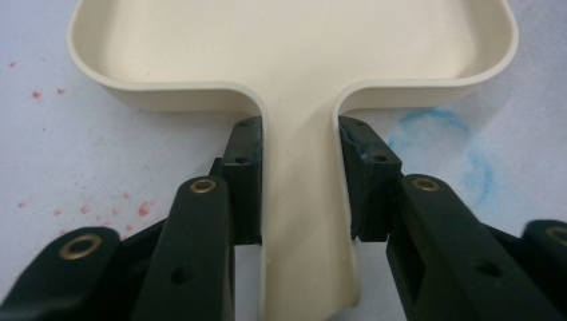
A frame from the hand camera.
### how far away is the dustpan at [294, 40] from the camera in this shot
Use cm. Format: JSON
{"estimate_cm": 12.5}

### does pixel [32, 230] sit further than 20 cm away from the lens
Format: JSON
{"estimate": false}

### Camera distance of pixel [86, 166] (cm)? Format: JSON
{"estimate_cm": 13.3}

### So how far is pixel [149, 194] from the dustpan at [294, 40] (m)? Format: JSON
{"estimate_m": 0.093}

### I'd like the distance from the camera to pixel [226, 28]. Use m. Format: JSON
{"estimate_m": 0.127}

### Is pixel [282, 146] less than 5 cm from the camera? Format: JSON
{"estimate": false}

